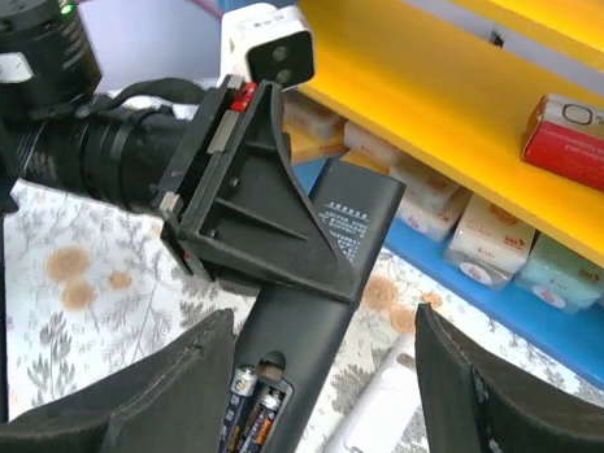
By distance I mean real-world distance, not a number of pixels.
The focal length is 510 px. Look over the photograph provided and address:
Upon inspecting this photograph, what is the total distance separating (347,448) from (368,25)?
41.5 centimetres

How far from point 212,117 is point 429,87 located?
11.36 inches

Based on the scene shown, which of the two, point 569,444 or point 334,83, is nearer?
point 569,444

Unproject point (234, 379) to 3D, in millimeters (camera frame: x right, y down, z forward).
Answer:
(-29, 66, 219)

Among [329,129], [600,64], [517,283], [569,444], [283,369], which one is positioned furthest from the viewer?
[329,129]

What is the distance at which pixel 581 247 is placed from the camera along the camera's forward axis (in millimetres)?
379

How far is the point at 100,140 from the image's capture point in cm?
27.0

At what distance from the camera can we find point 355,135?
55.3 centimetres

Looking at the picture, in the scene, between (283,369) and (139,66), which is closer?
(283,369)

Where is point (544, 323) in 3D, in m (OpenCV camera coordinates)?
(0.236, 0.094, 0.477)

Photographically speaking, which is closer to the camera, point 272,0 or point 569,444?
point 569,444

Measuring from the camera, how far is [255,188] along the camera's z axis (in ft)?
0.848

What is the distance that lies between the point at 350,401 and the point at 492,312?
0.559 ft

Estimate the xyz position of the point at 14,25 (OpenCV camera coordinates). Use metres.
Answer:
(-0.119, -0.083, 0.221)

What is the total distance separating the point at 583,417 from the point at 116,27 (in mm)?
682

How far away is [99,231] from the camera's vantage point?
1.738ft

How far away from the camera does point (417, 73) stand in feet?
1.627

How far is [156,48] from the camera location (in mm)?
674

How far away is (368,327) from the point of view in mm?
478

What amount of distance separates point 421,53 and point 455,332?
0.453 meters

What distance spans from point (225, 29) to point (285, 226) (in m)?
0.119

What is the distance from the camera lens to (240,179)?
0.260m

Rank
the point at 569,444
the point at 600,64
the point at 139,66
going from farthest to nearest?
the point at 139,66 > the point at 600,64 > the point at 569,444
